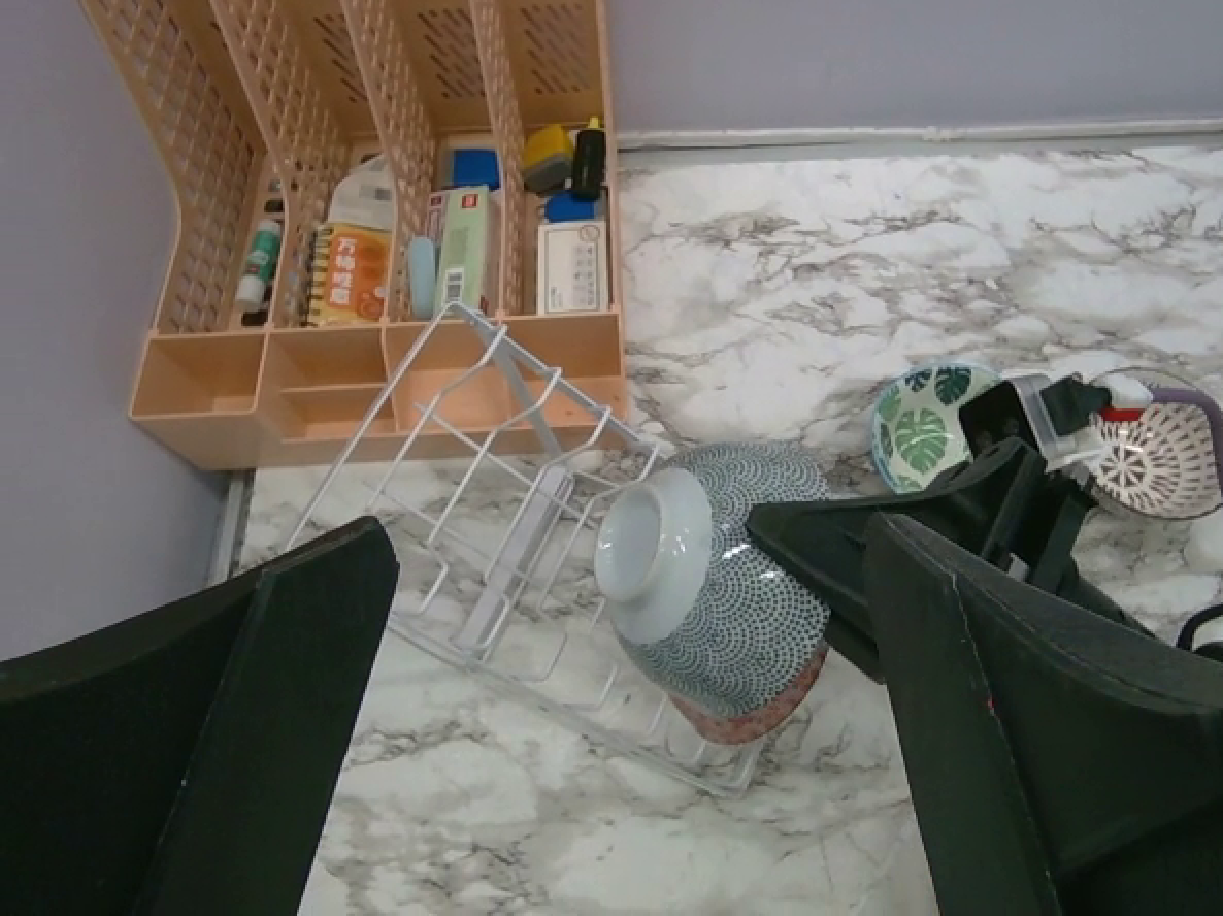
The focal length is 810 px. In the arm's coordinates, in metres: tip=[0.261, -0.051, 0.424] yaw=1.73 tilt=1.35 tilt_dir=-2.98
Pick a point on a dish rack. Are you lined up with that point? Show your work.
Dish rack: pixel (469, 555)
Going straight down, the gripper lands at: (660, 757)
Gap right in the image ≈ -0.135 m
Gap up in the image ≈ 0.135 m
Image right, in the arm's axes = (cos(yaw), sin(yaw)) = (cos(1.73), sin(1.73)) = (-0.159, 0.987)
Image up, in the arm's axes = (-sin(yaw), cos(yaw)) = (-0.987, -0.159)
Move = gap right × image right + gap up × image up = -0.135 × (-0.159, 0.987) + 0.135 × (-0.987, -0.159) = (-0.112, -0.155) m
New position = tip + move = (0.261, -0.051) + (-0.112, -0.155) = (0.149, -0.206) m
Distance to move = √((-0.112)² + (-0.155)²) = 0.191 m
Lined up (within 0.02 m)? 0.191 ≥ 0.02, so no
